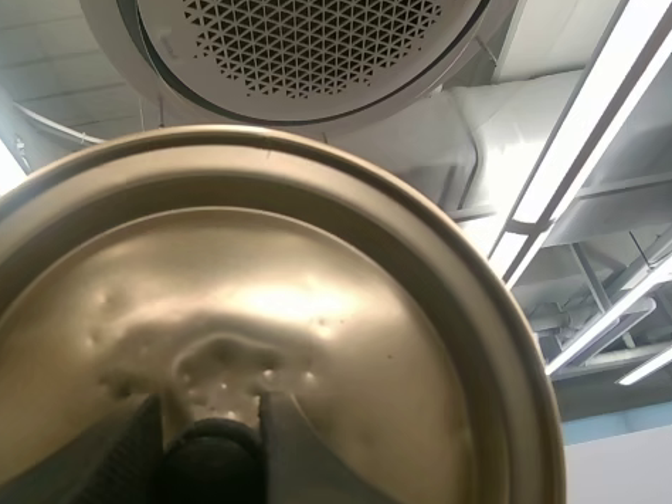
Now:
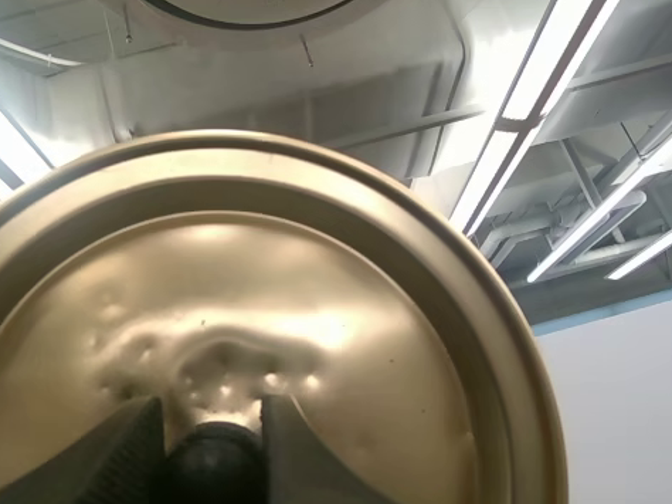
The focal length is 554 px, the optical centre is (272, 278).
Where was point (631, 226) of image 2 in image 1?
[642, 332]
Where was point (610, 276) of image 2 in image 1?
[621, 380]
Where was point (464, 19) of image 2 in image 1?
[478, 127]
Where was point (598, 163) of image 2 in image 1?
[608, 268]
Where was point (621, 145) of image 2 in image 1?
[630, 252]
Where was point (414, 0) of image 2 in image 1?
[431, 108]
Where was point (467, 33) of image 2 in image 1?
[480, 140]
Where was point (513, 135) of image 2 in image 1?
[524, 237]
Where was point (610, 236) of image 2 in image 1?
[620, 340]
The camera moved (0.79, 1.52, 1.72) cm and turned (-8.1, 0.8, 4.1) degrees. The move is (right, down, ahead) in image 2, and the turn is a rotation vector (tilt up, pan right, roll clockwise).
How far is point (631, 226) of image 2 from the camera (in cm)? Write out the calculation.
Same point in image 1: (642, 332)
Lens distortion: small
Corrected for the turn = (642, 332) rotated by (8.1, -0.8, -4.1) degrees = (631, 227)
Shift in y = 227 - 226 = 1 px, too small to triangulate
Depth by eye ≈ 466.6 cm
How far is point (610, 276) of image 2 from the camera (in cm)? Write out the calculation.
Same point in image 1: (621, 380)
Lens distortion: small
Corrected for the turn = (621, 380) rotated by (8.1, -0.8, -4.1) degrees = (609, 276)
Shift in x = 609 - 610 = -1 px, too small to triangulate
Depth by eye ≈ 511.3 cm
